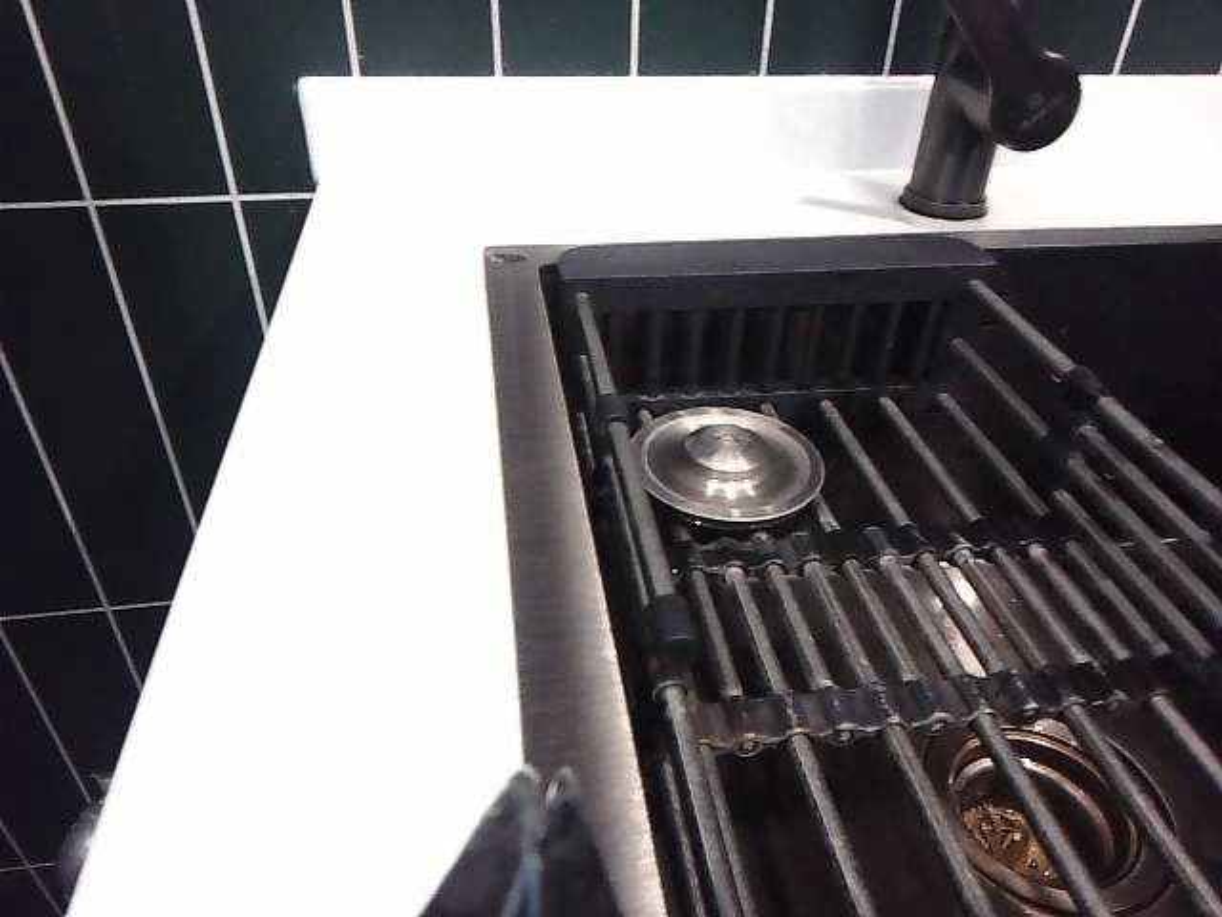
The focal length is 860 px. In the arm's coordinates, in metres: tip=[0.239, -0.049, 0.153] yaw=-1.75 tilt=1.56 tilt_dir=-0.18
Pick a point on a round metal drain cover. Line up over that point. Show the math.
Round metal drain cover: pixel (728, 467)
Where the gripper would land: below the image
Gap right in the image: about 0.048 m
Gap up in the image: about 0.255 m
Image right, in the arm's axes = (cos(yaw), sin(yaw)) = (cos(-1.75), sin(-1.75)) = (-0.178, -0.984)
Image up, in the arm's axes = (-sin(yaw), cos(yaw)) = (0.984, -0.178)
Move = gap right * image right + gap up * image up = 0.048 * (-0.178, -0.984) + 0.255 * (0.984, -0.178) = (0.242, -0.093) m
New position = tip + move = (0.239, -0.049) + (0.242, -0.093) = (0.481, -0.142) m
Distance to move = sqrt(0.242^2 + (-0.093)^2) = 0.259 m
Lined up already (within 0.02 m)? 0.259 >= 0.02, so no
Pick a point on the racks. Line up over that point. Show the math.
Racks: pixel (900, 650)
Where the gripper would land: below the image
Gap right in the image: about 0.102 m
Gap up in the image: about 0.170 m
Image right, in the arm's axes = (cos(yaw), sin(yaw)) = (cos(-1.75), sin(-1.75)) = (-0.178, -0.984)
Image up, in the arm's axes = (-sin(yaw), cos(yaw)) = (0.984, -0.178)
Move = gap right * image right + gap up * image up = 0.102 * (-0.178, -0.984) + 0.170 * (0.984, -0.178) = (0.149, -0.131) m
New position = tip + move = (0.239, -0.049) + (0.149, -0.131) = (0.388, -0.180) m
Distance to move = sqrt(0.149^2 + (-0.131)^2) = 0.198 m
Lined up already (within 0.02 m)? 0.198 >= 0.02, so no
